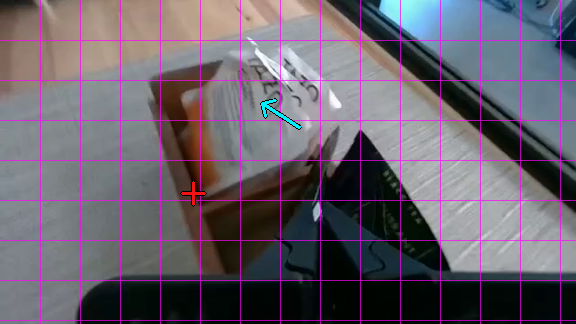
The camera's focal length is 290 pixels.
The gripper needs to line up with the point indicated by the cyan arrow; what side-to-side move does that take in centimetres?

2.6 left

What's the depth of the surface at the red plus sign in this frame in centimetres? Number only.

14.2

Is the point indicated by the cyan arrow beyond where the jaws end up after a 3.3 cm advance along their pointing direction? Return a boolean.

true

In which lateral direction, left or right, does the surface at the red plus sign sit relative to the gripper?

left

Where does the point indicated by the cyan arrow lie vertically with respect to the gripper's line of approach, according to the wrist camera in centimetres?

3.3 up

